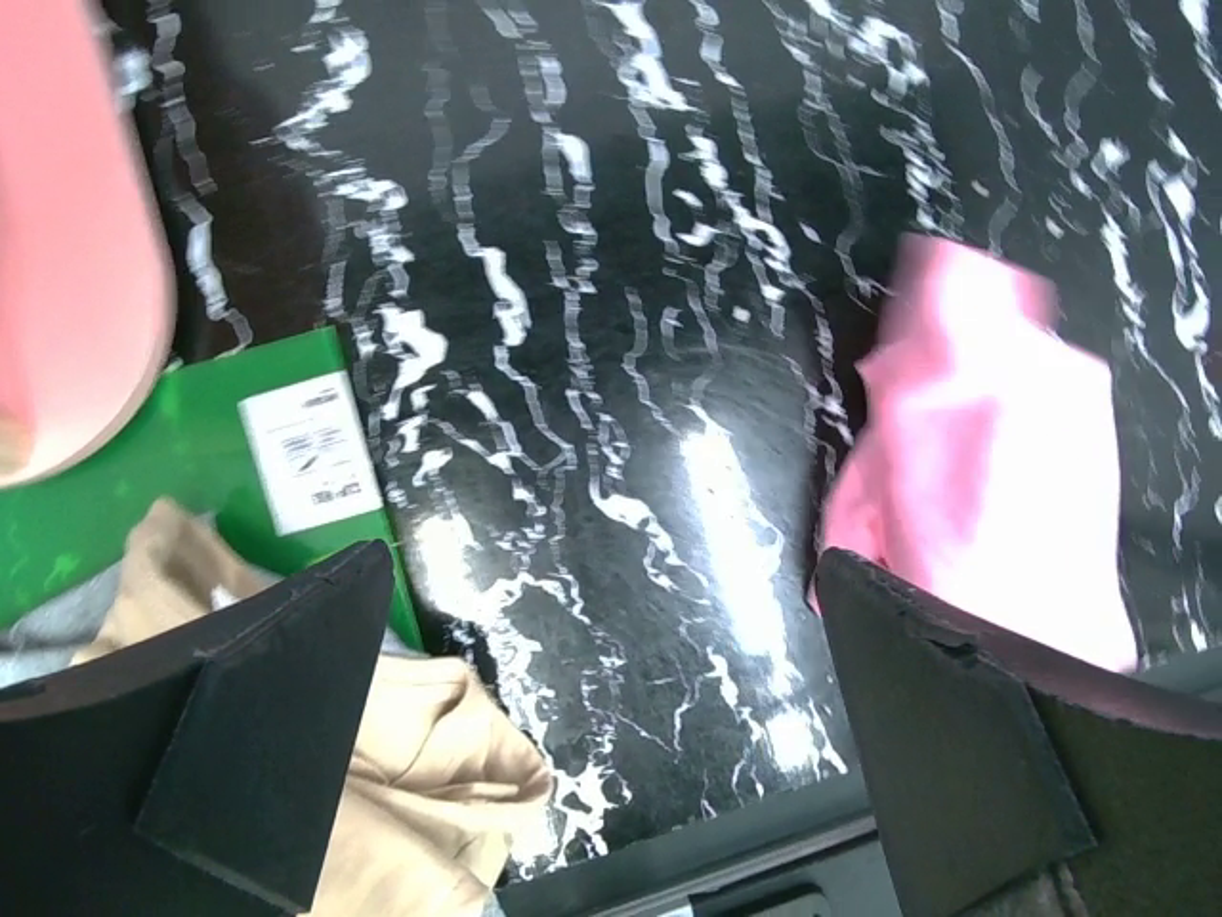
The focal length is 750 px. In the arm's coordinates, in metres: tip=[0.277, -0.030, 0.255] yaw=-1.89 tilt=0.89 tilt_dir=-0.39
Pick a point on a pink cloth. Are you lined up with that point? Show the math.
Pink cloth: at (978, 486)
Going straight down, the gripper lands at: (564, 510)
Offset right in the image ≈ 0.187 m
Offset up in the image ≈ 0.015 m
Image right, in the arm's axes = (cos(yaw), sin(yaw)) = (cos(-1.89), sin(-1.89)) = (-0.314, -0.949)
Image up, in the arm's axes = (-sin(yaw), cos(yaw)) = (0.949, -0.314)
Move = offset right * image right + offset up * image up = 0.187 * (-0.314, -0.949) + 0.015 * (0.949, -0.314) = (-0.044, -0.182) m
Target = tip + move = (0.277, -0.030) + (-0.044, -0.182) = (0.233, -0.212) m
Distance to move = sqrt((-0.044)^2 + (-0.182)^2) = 0.187 m
Lined up (within 0.02 m)? 0.187 >= 0.02, so no
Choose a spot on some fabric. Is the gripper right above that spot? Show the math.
Fabric: at (447, 782)
Going straight down, the gripper lands at: (564, 510)
Offset right in the image ≈ -0.054 m
Offset up in the image ≈ -0.129 m
Image right, in the arm's axes = (cos(yaw), sin(yaw)) = (cos(-1.89), sin(-1.89)) = (-0.314, -0.949)
Image up, in the arm's axes = (-sin(yaw), cos(yaw)) = (0.949, -0.314)
Move = offset right * image right + offset up * image up = -0.054 * (-0.314, -0.949) + (-0.129) * (0.949, -0.314) = (-0.105, 0.092) m
Target = tip + move = (0.277, -0.030) + (-0.105, 0.092) = (0.172, 0.062) m
Distance to move = sqrt((-0.105)^2 + 0.092^2) = 0.140 m
Lined up (within 0.02 m)? 0.140 >= 0.02, so no
